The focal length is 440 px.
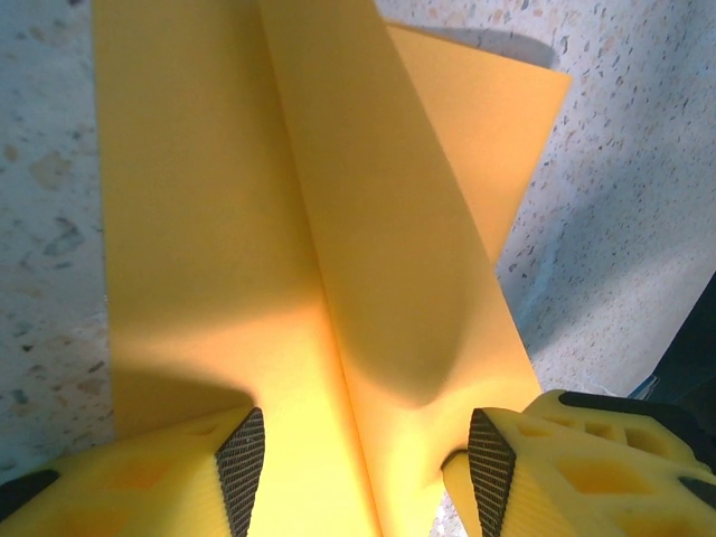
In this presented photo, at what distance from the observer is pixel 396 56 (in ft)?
0.235

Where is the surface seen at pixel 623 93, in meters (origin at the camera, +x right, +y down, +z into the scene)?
(0.084, -0.055, 0.135)

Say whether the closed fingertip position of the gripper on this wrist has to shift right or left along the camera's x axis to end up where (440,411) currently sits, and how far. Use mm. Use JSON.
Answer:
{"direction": "right", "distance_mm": 19}

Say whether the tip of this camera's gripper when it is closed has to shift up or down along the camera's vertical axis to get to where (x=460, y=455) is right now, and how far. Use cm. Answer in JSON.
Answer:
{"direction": "down", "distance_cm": 2.1}

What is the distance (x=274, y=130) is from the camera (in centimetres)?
6.5

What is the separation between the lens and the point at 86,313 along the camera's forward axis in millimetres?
60

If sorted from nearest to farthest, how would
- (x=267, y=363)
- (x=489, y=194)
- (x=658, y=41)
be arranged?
1. (x=267, y=363)
2. (x=489, y=194)
3. (x=658, y=41)

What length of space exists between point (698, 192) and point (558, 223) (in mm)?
180

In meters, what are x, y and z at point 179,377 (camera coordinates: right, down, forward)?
(-0.031, 0.019, 0.075)

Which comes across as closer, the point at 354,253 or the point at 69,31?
the point at 69,31

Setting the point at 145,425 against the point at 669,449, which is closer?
the point at 145,425

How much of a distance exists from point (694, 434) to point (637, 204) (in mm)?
108

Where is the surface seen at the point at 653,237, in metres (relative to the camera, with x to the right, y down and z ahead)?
(0.166, -0.017, 0.241)

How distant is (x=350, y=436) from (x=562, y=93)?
10.5 centimetres

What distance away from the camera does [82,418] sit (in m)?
0.067

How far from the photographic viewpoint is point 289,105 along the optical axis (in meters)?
0.064

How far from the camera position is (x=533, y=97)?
10.3 centimetres

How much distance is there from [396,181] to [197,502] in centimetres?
5.9

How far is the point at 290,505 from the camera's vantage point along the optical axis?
11.4 centimetres

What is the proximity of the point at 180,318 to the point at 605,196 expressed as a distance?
160 mm

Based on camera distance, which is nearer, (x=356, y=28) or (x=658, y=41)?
(x=356, y=28)

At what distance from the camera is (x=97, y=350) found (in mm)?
64

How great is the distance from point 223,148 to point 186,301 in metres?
0.025

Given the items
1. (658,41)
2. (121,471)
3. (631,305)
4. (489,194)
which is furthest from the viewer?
(631,305)

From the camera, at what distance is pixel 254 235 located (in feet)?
0.235

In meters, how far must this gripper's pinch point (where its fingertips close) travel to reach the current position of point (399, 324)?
0.025

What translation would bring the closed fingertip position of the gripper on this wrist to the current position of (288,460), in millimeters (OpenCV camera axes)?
(-18, 12, 12)
